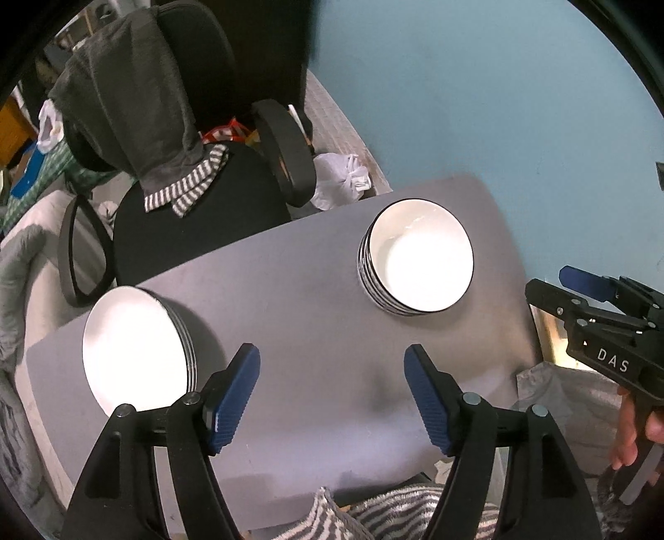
Find the distance between the white plastic bag at 338,179 and the camera.
That's 708 mm.
The small grey rectangular tabletop at 299,316 to the pale blue wall at 498,104, how far?
roughly 424 mm
How far does the small grey rectangular tabletop at 299,316 lie from the point of view of this shot?
292 mm, roughly.
Is the distance from the camera to the pale blue wall at 498,104 greater than the distance to pixel 135,234? Answer yes or no.
no
Which object has the greater depth, pixel 363,494 or pixel 459,137?
I'd go with pixel 459,137.
What's the front-to-back distance from pixel 440,435 to pixel 362,467, relative to the camera?
About 192 mm further away.
